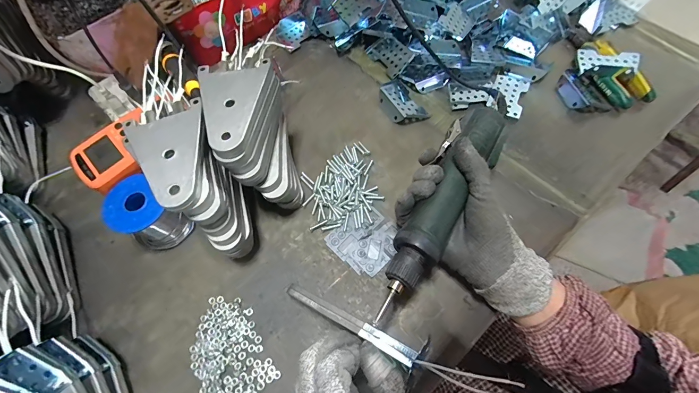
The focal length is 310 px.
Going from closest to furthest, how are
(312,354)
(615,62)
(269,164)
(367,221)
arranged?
1. (312,354)
2. (269,164)
3. (367,221)
4. (615,62)

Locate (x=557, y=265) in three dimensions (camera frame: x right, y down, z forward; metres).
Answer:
(0.710, 0.236, 1.047)

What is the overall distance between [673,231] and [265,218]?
1398 millimetres

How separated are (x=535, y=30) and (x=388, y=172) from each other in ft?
0.938

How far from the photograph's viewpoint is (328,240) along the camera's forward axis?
0.344 meters

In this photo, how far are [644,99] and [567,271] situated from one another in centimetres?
83.0

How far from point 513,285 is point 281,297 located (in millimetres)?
224

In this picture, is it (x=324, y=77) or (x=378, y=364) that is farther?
(x=324, y=77)

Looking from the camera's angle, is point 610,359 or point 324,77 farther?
point 324,77

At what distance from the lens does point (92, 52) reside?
0.400 metres

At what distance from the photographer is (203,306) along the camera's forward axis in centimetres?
32.0

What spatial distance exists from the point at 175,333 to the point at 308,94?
0.332 meters

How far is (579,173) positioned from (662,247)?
1059 mm

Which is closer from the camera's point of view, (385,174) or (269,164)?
(269,164)

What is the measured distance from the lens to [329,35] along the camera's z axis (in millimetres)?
469

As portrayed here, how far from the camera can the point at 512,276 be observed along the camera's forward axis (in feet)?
0.894

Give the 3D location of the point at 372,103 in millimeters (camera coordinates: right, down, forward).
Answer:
(32, -128, 423)

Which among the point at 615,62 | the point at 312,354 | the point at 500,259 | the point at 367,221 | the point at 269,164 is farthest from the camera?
the point at 615,62

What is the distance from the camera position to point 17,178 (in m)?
0.353

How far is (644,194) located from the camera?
3.610 feet

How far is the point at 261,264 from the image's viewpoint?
336 mm

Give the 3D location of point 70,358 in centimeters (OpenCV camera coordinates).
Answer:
(-22.8, 13.2, 25.1)

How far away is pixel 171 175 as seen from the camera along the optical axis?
242 mm
